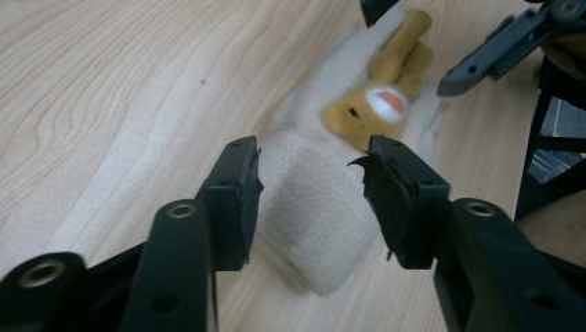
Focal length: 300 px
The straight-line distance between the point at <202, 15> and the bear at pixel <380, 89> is 5.7 in.
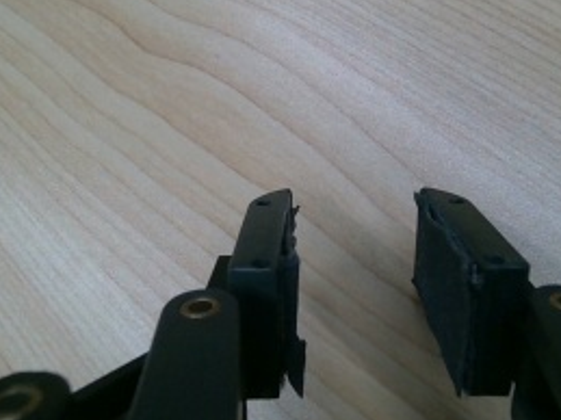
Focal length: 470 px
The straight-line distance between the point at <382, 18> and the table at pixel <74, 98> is 3.8 in.
